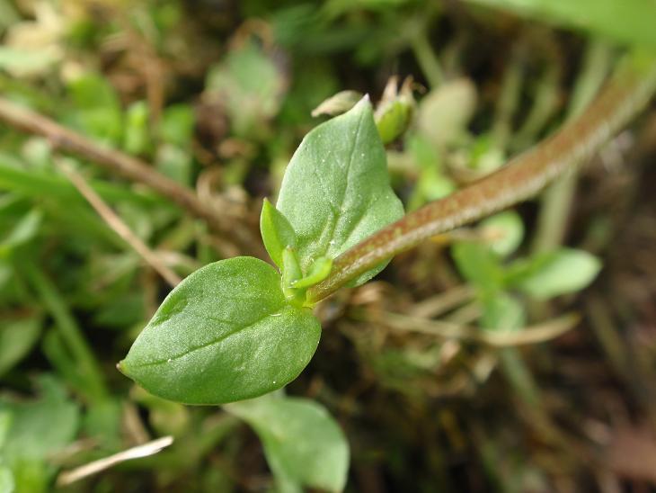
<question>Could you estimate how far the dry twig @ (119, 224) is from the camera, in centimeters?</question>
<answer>7.4</answer>
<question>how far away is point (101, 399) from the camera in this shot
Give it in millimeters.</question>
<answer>77</answer>
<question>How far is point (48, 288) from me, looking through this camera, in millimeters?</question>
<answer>79</answer>
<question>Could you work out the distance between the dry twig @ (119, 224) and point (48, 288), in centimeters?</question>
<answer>1.0</answer>
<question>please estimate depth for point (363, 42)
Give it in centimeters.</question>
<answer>10.0</answer>
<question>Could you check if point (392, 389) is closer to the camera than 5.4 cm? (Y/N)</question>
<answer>N.</answer>
